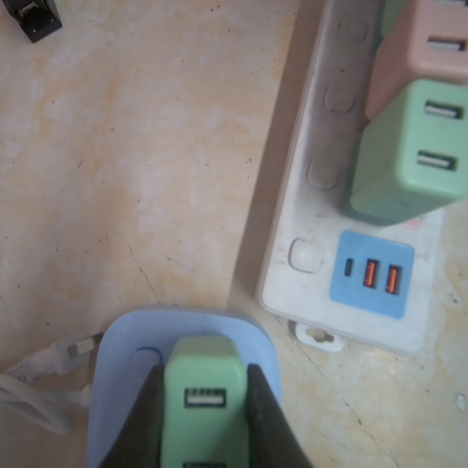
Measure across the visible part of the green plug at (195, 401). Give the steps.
Actual size ≈ 2.4 cm
Opposite edges: (164, 401), (245, 401)
Size in the image = 245 - 164 = 81 px
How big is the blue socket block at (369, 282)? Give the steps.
Actual size ≈ 3.3 cm
Opposite edges: (364, 309), (380, 239)
Size in the image = sqrt((380 - 364)^2 + (309 - 239)^2) = 72 px
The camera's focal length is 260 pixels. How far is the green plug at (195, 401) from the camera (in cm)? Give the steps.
Distance from the camera = focal length * actual size / size in the image = 260 * 2.4 / 81 = 7.7 cm
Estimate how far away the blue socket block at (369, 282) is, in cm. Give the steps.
Distance from the camera = focal length * actual size / size in the image = 260 * 3.3 / 72 = 11.9 cm
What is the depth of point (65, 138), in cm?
20.3
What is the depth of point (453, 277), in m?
0.149
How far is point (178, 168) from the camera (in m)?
0.185
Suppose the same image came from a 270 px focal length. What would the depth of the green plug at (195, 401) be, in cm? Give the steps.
Distance from the camera = focal length * actual size / size in the image = 270 * 2.4 / 81 = 8.0 cm
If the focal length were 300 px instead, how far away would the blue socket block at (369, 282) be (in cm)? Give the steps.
Distance from the camera = focal length * actual size / size in the image = 300 * 3.3 / 72 = 13.8 cm
